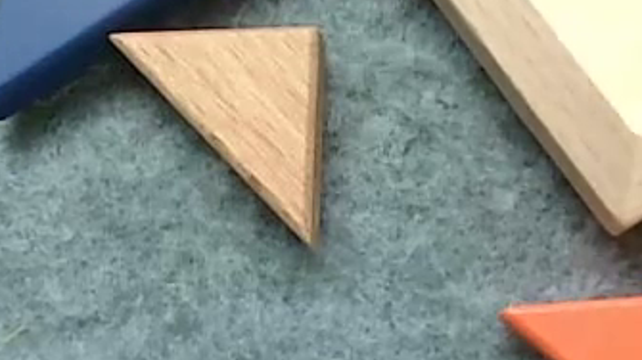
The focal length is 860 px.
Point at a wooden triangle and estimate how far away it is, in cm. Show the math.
Pixel: (242, 85)
Endpoints: (210, 142), (321, 36)
Span in the image = √((321 − 210)² + (142 − 36)²) = 153 px
Physical span ≈ 2.4 cm
Distance from the camera = focal length × physical span ÷ span in the image = 860 × 2.4 ÷ 153 = 13.5 cm
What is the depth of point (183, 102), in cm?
13.4
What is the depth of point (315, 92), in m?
0.132
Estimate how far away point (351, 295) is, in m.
0.138
